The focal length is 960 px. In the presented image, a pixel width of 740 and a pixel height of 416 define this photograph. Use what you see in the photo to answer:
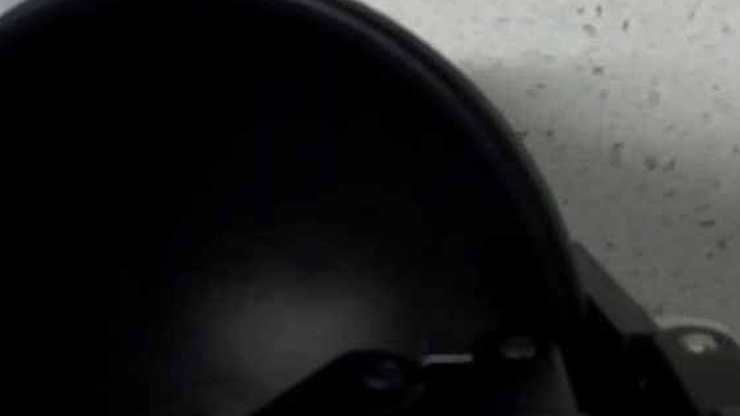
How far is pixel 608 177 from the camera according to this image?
238 mm

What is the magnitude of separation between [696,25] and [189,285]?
0.132 m

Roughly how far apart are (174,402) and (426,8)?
107mm

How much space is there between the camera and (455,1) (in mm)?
227

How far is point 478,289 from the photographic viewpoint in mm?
177

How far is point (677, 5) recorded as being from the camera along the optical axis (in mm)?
224

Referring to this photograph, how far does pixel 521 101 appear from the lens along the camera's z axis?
0.765ft

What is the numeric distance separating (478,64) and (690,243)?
7.1cm

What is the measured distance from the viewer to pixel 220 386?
7.71 inches

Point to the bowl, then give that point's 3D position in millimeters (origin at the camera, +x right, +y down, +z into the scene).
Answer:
(149, 242), at (-43, 7, 188)

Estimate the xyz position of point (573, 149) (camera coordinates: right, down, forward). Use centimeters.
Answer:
(5.0, -1.4, 23.6)

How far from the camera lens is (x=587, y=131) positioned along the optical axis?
23.4cm

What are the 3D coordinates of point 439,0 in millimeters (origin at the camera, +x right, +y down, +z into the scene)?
(16, -49, 227)

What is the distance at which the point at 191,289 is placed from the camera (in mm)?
192

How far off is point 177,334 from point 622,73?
0.121 meters
